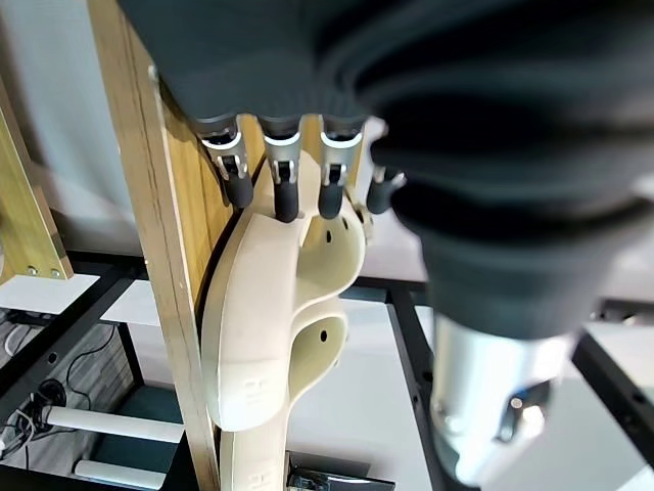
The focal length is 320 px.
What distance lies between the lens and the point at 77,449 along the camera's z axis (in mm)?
1066

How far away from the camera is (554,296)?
0.058 metres

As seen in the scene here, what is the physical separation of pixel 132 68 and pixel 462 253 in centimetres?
8.3

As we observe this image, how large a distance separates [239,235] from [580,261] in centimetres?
12.0

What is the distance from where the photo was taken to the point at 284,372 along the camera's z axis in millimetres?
146

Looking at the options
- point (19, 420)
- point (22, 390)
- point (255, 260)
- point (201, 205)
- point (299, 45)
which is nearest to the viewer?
point (299, 45)

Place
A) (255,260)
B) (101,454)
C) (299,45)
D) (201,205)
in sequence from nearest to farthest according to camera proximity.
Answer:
(299,45), (201,205), (255,260), (101,454)

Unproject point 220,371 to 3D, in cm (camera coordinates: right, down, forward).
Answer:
(-4.5, 4.3, 12.7)

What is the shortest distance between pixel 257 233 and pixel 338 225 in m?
0.094

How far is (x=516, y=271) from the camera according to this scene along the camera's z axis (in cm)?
5.6

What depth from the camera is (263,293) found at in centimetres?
13.7

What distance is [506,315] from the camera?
6.5 centimetres

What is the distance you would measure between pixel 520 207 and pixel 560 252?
0.010m

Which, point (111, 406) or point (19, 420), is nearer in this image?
point (19, 420)

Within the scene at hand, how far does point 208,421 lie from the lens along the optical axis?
14.7 centimetres

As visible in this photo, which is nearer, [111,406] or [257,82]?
[257,82]

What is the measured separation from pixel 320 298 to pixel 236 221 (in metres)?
0.088

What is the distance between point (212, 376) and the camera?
5.07 inches

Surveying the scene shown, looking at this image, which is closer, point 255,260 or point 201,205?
point 201,205

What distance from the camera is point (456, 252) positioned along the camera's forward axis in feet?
0.200

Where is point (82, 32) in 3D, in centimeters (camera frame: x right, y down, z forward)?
(-21.5, -20.0, 26.9)

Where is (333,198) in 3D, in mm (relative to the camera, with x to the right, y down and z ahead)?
(1, -29, 142)
